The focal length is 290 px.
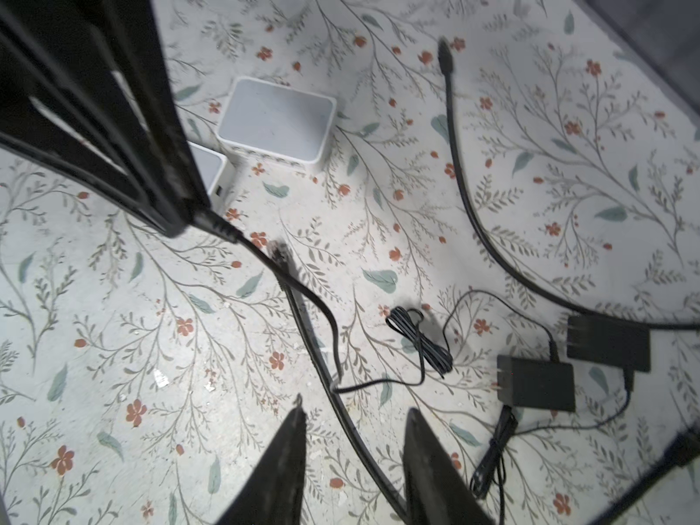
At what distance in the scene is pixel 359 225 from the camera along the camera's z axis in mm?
282

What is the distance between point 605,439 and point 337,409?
0.223m

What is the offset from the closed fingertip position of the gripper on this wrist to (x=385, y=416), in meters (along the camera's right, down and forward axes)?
(0.030, 0.073, 0.155)

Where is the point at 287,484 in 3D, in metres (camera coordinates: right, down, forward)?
(-0.014, 0.046, 0.066)

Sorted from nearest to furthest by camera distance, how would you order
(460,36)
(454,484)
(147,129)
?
(454,484) → (147,129) → (460,36)

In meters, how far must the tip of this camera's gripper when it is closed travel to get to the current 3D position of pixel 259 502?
0.040

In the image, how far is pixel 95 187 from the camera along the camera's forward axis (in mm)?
106

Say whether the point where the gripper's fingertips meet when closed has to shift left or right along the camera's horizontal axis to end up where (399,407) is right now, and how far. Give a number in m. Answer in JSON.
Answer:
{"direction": "right", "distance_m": 0.041}

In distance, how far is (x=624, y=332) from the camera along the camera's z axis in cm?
23.4

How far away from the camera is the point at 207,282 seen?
275mm

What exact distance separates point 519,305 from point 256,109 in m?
0.301

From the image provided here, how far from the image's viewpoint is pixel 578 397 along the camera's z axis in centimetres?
24.9

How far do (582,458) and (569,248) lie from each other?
0.166 meters

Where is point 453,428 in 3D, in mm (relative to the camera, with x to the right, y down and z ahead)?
(86, 130, 247)

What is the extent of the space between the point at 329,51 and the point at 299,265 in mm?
226

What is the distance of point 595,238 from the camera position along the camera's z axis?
27.5cm

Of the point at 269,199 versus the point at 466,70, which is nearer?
the point at 269,199

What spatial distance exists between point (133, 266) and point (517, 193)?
37.1cm

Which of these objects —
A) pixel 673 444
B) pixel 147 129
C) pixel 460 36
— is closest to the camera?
pixel 147 129

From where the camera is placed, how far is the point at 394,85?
0.311 m

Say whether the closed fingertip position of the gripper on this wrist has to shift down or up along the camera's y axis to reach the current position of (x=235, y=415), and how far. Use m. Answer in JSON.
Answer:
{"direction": "down", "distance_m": 0.072}

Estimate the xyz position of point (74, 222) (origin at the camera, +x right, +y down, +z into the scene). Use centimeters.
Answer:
(-26.5, -3.6, 28.8)

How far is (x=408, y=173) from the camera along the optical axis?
0.956ft

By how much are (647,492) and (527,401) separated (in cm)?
11.6

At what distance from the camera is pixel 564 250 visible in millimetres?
273

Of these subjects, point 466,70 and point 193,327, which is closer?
point 193,327
